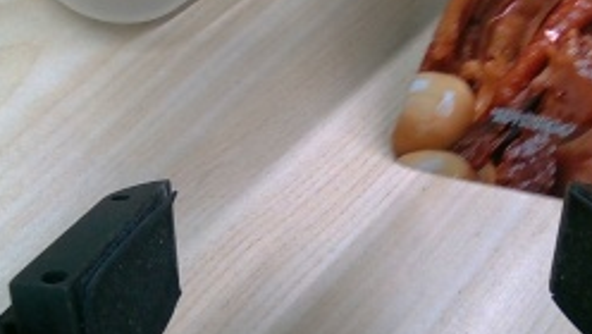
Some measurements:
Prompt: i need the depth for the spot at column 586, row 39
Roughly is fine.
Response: 13 centimetres.

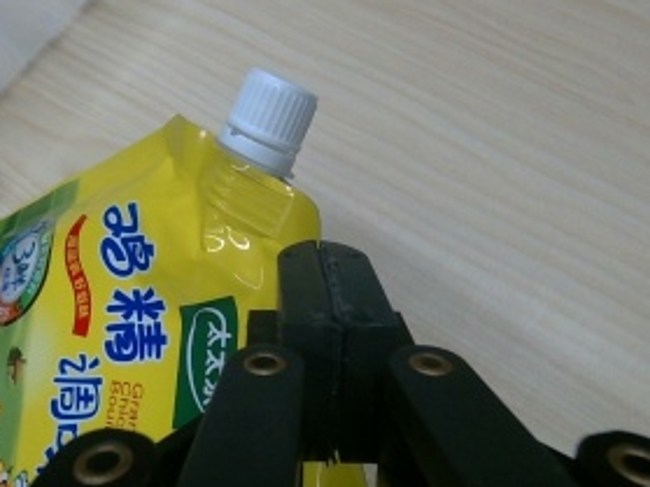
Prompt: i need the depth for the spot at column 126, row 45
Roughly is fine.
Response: 27 centimetres.

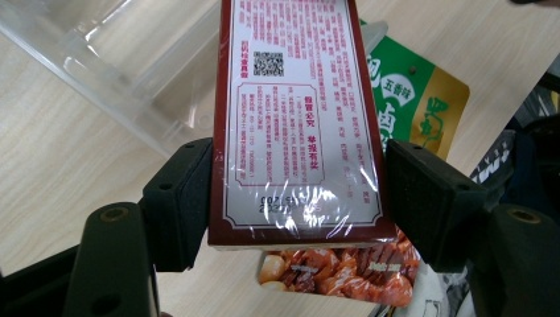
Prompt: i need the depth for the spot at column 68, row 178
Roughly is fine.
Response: 18 centimetres.

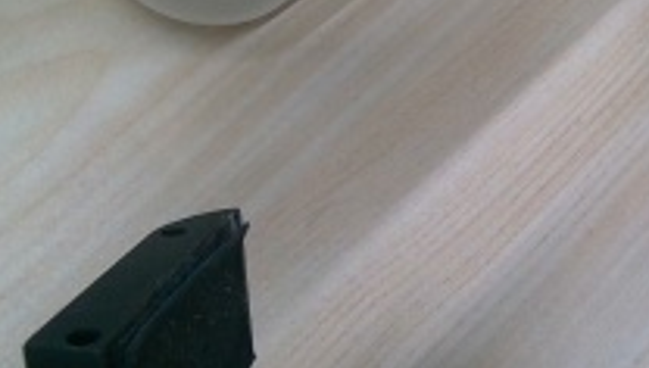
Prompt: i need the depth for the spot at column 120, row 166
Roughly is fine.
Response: 15 centimetres.

